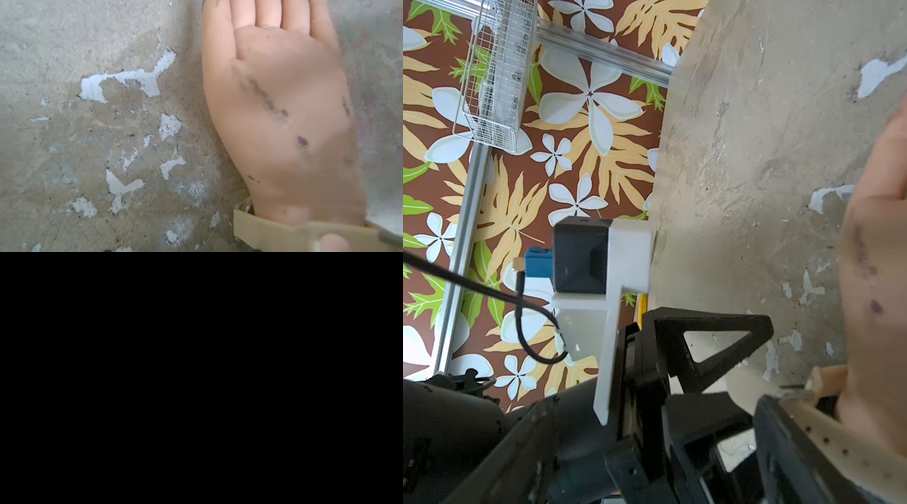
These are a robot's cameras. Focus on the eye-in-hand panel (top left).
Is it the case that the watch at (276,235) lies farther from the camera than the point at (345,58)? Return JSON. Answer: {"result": false}
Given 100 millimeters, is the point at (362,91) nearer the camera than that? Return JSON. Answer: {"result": false}
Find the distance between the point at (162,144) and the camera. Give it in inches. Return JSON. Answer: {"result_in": 4.9}
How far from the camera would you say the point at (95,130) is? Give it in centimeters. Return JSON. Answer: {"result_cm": 11.7}
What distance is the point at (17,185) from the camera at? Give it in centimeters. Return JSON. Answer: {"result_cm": 10.1}
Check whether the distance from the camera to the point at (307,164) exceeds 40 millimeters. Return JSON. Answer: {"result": true}
